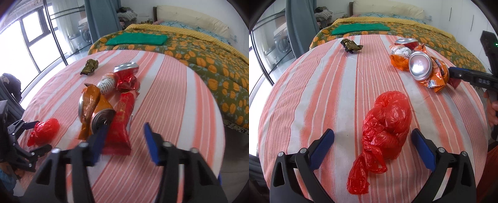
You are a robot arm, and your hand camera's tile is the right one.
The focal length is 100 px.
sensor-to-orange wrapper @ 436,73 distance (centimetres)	13.6
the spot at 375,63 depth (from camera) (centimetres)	20.6
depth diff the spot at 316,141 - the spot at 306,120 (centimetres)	-3.8
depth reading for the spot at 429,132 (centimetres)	11.1
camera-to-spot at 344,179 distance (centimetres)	7.8
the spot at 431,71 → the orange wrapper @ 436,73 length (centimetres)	1.1
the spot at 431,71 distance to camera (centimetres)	13.9
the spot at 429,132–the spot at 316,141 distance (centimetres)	13.9
